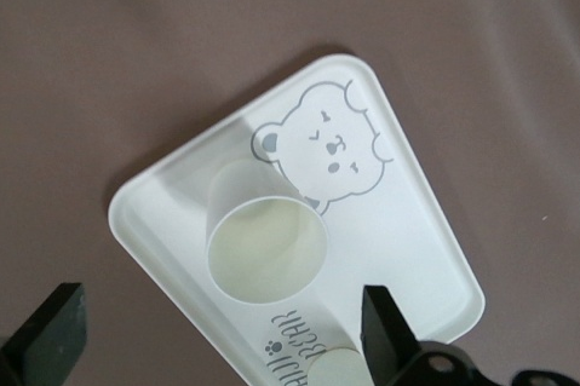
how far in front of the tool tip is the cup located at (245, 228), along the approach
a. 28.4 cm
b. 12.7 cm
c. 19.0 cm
c
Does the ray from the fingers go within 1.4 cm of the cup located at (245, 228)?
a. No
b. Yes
a
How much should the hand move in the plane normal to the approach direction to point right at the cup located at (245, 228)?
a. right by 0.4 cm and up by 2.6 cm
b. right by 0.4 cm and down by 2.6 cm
b
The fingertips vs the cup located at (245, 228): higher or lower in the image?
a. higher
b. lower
b
